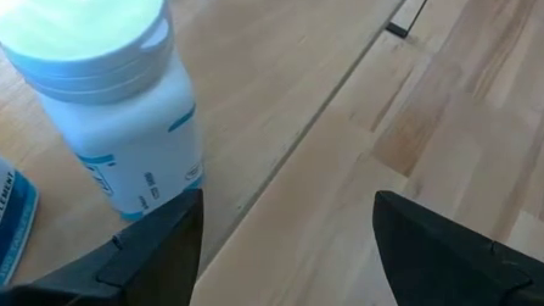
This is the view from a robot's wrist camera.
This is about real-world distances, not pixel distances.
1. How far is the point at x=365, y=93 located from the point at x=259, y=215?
15.7 cm
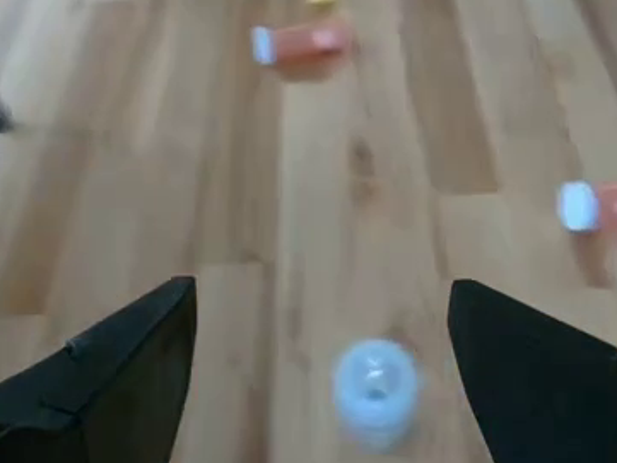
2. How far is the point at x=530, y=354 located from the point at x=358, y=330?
21.5 cm
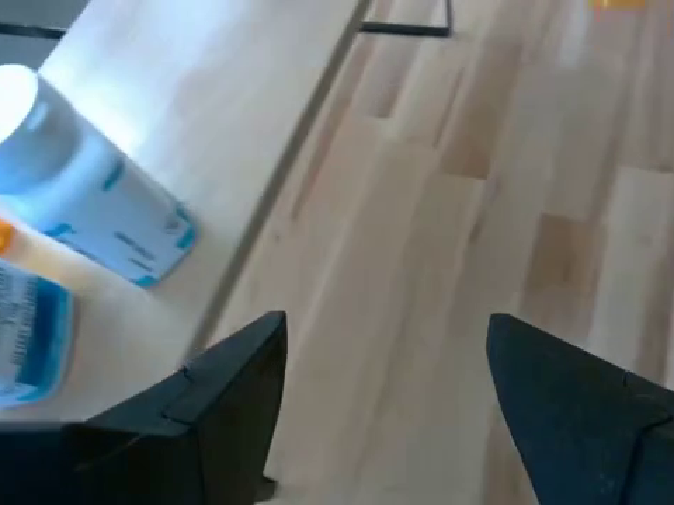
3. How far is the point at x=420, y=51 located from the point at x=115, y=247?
34.4 cm
